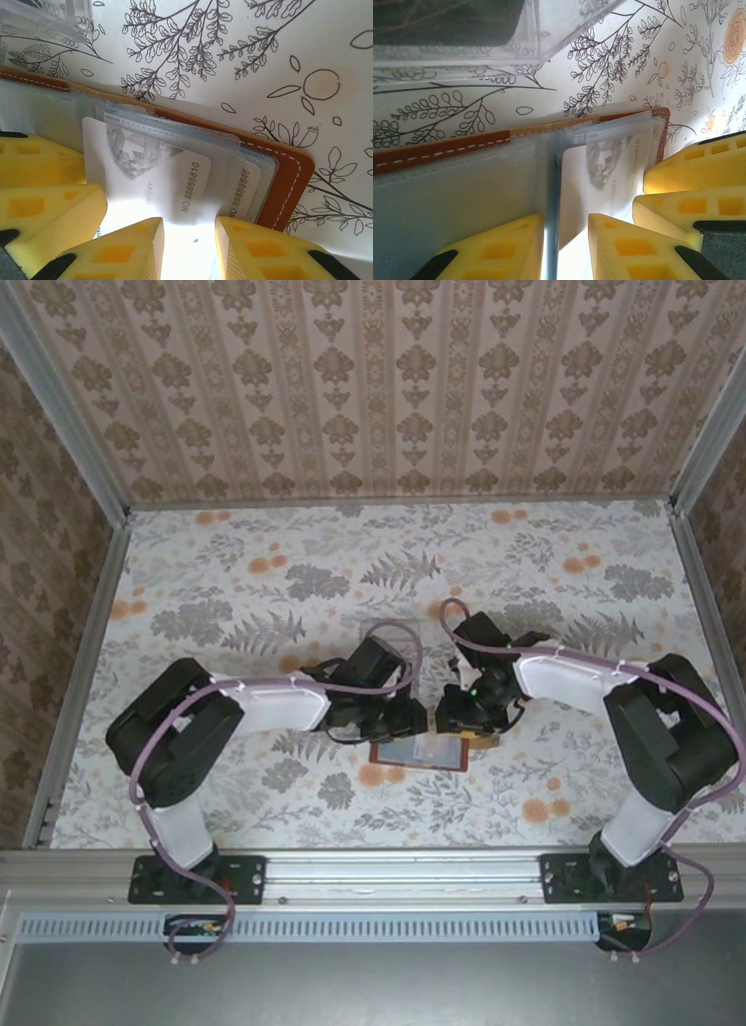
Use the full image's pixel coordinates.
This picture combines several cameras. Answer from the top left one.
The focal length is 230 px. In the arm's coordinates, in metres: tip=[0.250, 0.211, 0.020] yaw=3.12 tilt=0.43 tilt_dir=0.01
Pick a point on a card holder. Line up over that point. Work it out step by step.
Card holder: at (280, 169)
Going straight down, the gripper lands at: (193, 223)
Error right in the image ≈ 0.029 m
Error up in the image ≈ 0.031 m
Image right, in the arm's axes = (cos(yaw), sin(yaw)) = (cos(3.12), sin(3.12)) = (-1.000, 0.022)
Image up, in the arm's axes = (-sin(yaw), cos(yaw)) = (-0.022, -1.000)
Move = error right × image right + error up × image up = 0.029 × (-1.000, 0.022) + 0.031 × (-0.022, -1.000) = (-0.030, -0.030) m
Target = tip + move = (0.250, 0.211) + (-0.030, -0.030) = (0.220, 0.181) m
Length of the move = √((-0.030)² + (-0.030)²) = 0.042 m
Lined up before moving (within 0.02 m)? 0.042 ≥ 0.02, so no
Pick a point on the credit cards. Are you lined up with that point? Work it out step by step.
Credit cards: at (186, 181)
Going straight down, the gripper lands at: (193, 223)
Error right in the image ≈ -0.002 m
Error up in the image ≈ 0.021 m
Image right, in the arm's axes = (cos(yaw), sin(yaw)) = (cos(3.12), sin(3.12)) = (-1.000, 0.022)
Image up, in the arm's axes = (-sin(yaw), cos(yaw)) = (-0.022, -1.000)
Move = error right × image right + error up × image up = -0.002 × (-1.000, 0.022) + 0.021 × (-0.022, -1.000) = (0.002, -0.021) m
Target = tip + move = (0.250, 0.211) + (0.002, -0.021) = (0.252, 0.190) m
Length of the move = √(0.002² + (-0.021)²) = 0.021 m
Lined up (within 0.02 m)? 0.021 ≥ 0.02, so no
